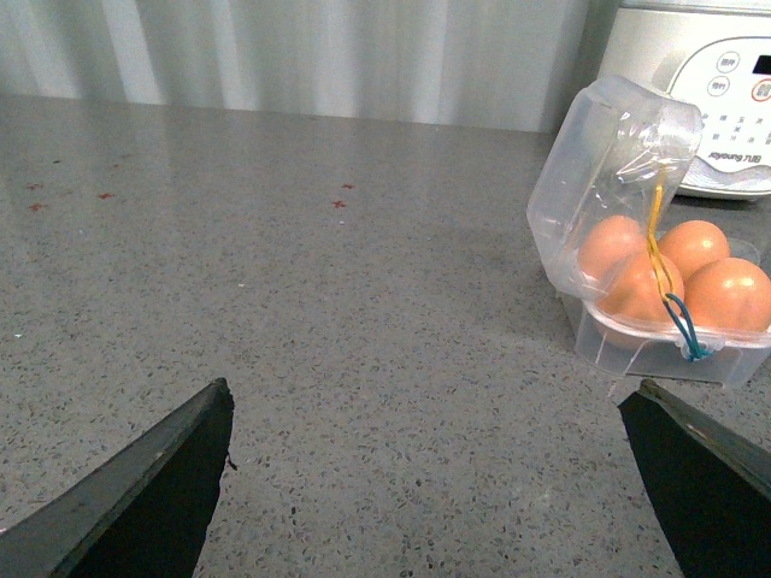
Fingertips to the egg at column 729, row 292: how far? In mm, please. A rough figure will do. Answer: The gap is 212 mm.
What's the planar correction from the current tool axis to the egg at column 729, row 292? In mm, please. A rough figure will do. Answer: It's 162 mm to the right and 47 mm down.
